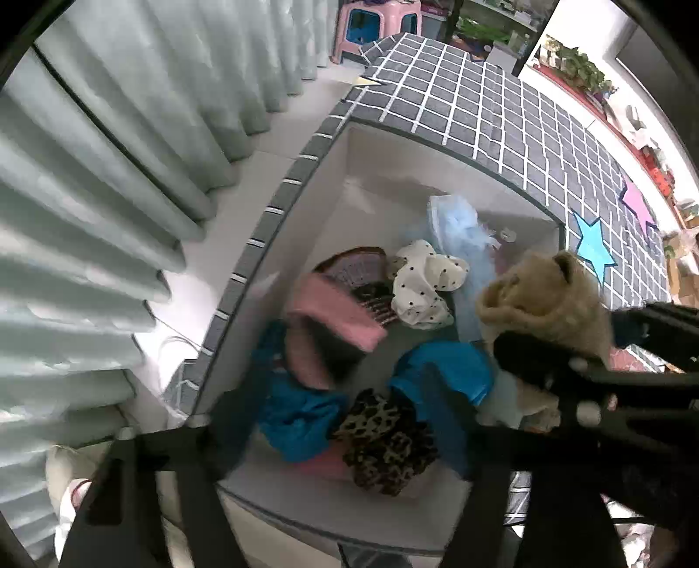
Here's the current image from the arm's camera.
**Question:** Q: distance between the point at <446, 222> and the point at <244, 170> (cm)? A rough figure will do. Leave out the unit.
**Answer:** 90

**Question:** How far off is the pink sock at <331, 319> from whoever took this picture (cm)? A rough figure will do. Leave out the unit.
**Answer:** 17

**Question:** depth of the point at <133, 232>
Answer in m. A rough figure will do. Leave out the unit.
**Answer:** 0.51

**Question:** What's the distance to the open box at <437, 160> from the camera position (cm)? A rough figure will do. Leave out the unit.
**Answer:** 19

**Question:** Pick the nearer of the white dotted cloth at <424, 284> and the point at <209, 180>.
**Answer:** white dotted cloth at <424, 284>

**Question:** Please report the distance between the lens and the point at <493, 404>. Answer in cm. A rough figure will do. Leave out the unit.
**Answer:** 18

